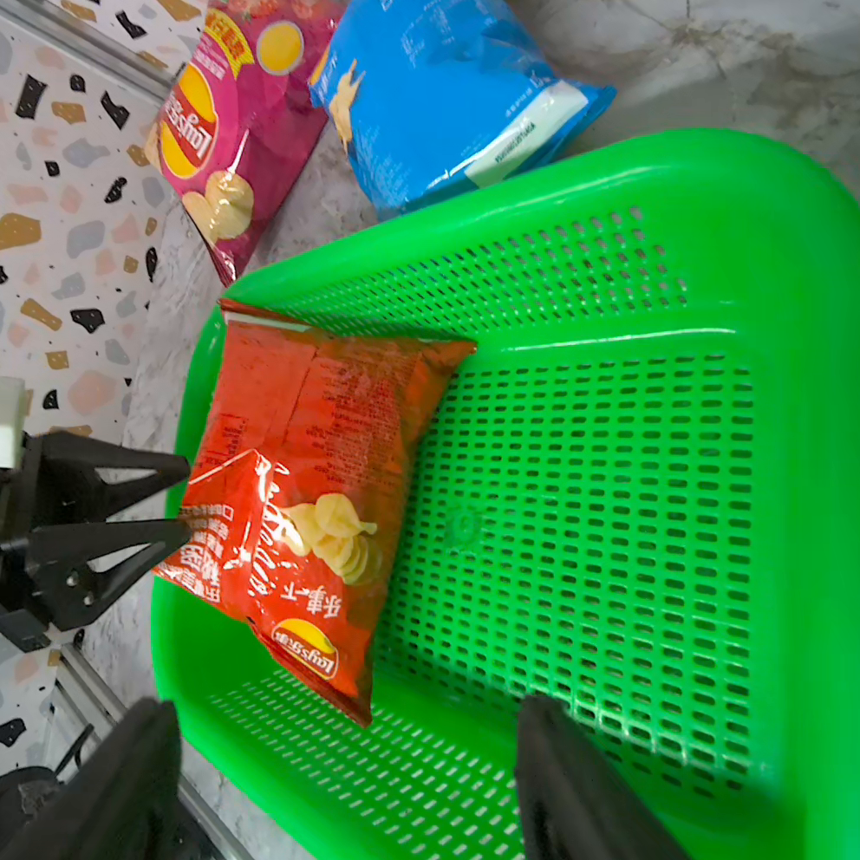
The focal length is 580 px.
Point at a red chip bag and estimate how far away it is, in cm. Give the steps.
Pixel: (321, 413)
Endpoints: (193, 471), (400, 529)
Span in pixels = √((400 - 193)² + (529 - 471)²) = 215 px
Actual span ≈ 12.5 cm
Depth = focal length · actual span / span in pixels = 580 · 12.5 / 215 = 33.7 cm
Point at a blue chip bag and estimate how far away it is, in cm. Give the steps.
Pixel: (437, 87)
Endpoints: (337, 129), (508, 8)
Span in pixels = √((508 - 337)² + (129 - 8)²) = 209 px
Actual span ≈ 12.1 cm
Depth = focal length · actual span / span in pixels = 580 · 12.1 / 209 = 33.6 cm
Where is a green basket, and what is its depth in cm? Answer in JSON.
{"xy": [645, 564], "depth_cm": 26.4}
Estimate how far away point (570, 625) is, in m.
0.282
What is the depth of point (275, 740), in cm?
30.9
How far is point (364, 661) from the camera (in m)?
0.315
